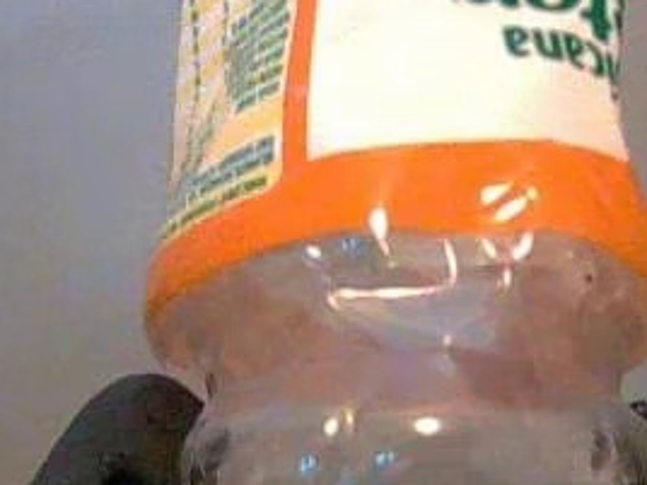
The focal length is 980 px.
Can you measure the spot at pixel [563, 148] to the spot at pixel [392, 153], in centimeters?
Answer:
Roughly 1.3cm.
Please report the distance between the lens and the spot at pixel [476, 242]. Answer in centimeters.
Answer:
7.2cm, roughly.
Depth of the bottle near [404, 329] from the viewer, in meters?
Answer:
Somewhere near 0.072m.
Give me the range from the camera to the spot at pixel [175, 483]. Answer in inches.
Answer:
Looks like 3.1in.
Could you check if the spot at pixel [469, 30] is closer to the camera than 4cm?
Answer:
No.
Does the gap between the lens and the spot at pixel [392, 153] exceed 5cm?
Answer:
Yes.
